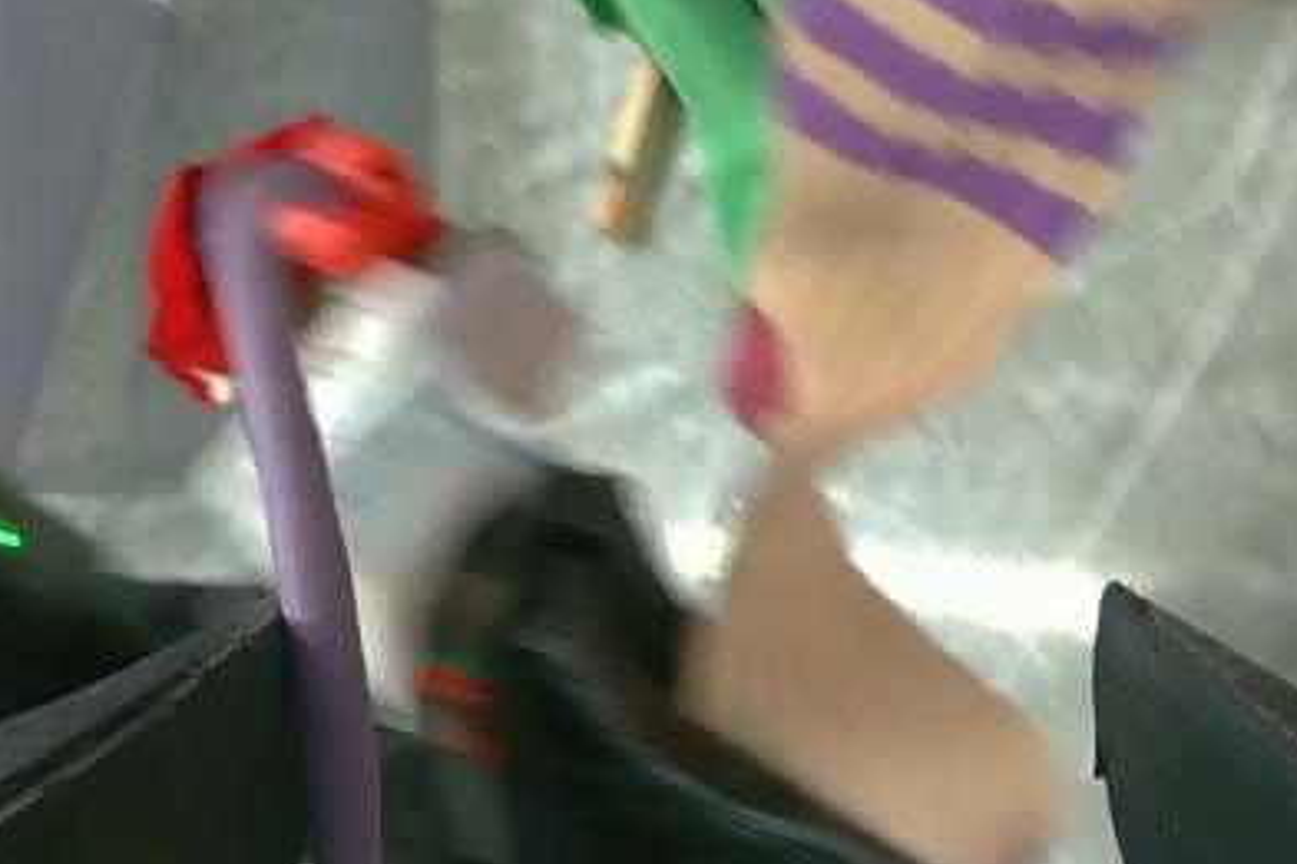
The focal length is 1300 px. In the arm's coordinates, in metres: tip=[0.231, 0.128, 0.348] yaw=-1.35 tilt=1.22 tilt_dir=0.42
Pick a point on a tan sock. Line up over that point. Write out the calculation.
Tan sock: pixel (808, 673)
Spot straight below the gripper: (1228, 776)
Offset right in the image ≈ -0.045 m
Offset up in the image ≈ 0.011 m
Image right, in the arm's axes = (cos(yaw), sin(yaw)) = (cos(-1.35), sin(-1.35)) = (0.219, -0.976)
Image up, in the arm's axes = (-sin(yaw), cos(yaw)) = (0.976, 0.219)
Move = offset right × image right + offset up × image up = -0.045 × (0.219, -0.976) + 0.011 × (0.976, 0.219) = (0.001, 0.046) m
Goal = tip + move = (0.231, 0.128) + (0.001, 0.046) = (0.232, 0.174) m
Distance to move = √(0.001² + 0.046²) = 0.046 m
Lined up already (within 0.02 m)? 0.046 ≥ 0.02, so no
